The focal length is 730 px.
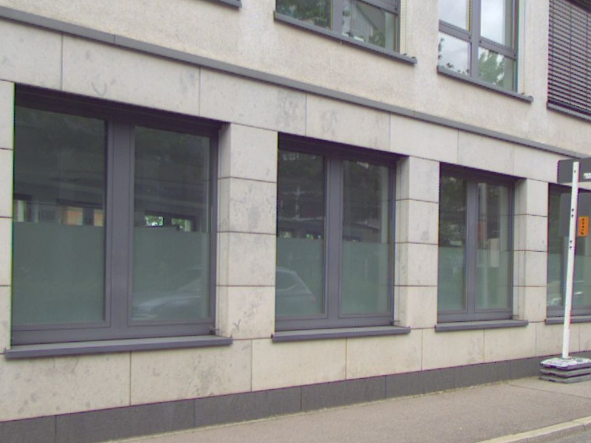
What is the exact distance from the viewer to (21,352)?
17.9 feet

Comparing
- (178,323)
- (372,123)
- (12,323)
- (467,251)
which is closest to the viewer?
(12,323)

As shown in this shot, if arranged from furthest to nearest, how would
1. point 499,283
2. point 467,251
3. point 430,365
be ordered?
point 499,283, point 467,251, point 430,365

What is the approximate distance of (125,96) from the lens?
246 inches

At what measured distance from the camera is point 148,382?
6234mm

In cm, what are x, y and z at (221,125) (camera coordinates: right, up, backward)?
(-72, 89, -713)

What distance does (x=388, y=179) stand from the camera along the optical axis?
29.9 ft

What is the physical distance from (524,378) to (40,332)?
269 inches

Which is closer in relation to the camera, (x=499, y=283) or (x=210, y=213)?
(x=210, y=213)

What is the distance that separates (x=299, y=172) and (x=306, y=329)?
4.74 m

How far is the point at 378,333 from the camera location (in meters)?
8.32

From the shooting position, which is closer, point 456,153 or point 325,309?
point 325,309

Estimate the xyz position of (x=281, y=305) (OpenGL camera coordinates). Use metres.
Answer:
(-0.15, -0.84, -7.63)

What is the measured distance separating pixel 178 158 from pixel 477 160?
13.6 ft

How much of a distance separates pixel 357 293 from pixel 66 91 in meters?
3.96

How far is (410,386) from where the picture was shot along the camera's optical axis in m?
8.66

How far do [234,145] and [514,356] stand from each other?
5429mm

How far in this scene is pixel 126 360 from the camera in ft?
20.1

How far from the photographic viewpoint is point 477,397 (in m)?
8.50

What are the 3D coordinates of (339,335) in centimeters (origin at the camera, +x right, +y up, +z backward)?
(47, -119, -789)

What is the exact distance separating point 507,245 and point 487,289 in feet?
3.37

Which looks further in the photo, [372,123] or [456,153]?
[456,153]

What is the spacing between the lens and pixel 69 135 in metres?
8.83
